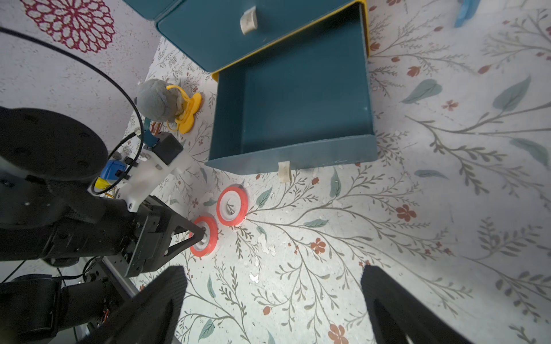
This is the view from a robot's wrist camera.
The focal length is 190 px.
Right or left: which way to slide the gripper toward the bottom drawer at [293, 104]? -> Right, as far as I can tell.
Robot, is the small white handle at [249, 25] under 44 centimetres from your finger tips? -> Yes.
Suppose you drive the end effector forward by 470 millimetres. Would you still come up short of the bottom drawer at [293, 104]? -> No.
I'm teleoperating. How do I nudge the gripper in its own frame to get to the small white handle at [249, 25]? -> Move 2.3 centimetres left, 11.8 centimetres up and 14.4 centimetres forward.
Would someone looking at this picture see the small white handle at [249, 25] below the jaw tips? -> No.
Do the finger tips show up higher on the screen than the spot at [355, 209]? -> No.
